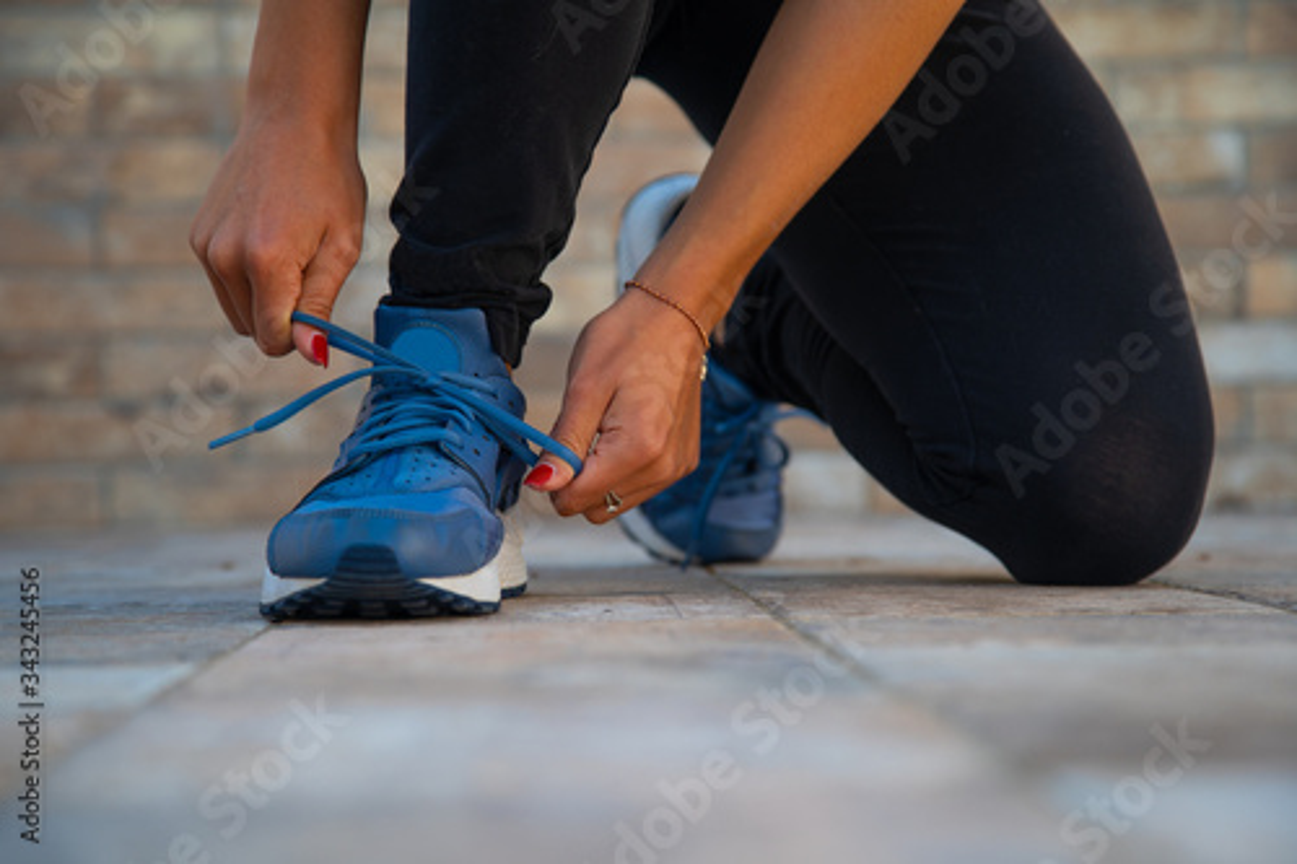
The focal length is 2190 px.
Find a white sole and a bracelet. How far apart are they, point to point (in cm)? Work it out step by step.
White sole: pixel (452, 587), depth ≈ 98.0 cm
Bracelet: pixel (683, 315), depth ≈ 102.4 cm
Difference in the image plane ≈ 16.2 cm
Depth difference = 102.4 − 98.0 = 4.4 cm
Straight-line distance = √(difference in the image plane² + depth difference²) = √(16.2² + 4.4²) = 16.8 cm
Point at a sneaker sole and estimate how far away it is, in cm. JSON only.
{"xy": [395, 587], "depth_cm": 96.8}
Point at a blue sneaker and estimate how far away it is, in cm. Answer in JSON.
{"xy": [727, 434], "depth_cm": 141.3}
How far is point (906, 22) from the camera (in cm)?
102.5
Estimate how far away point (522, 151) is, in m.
1.034
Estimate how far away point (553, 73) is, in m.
1.038
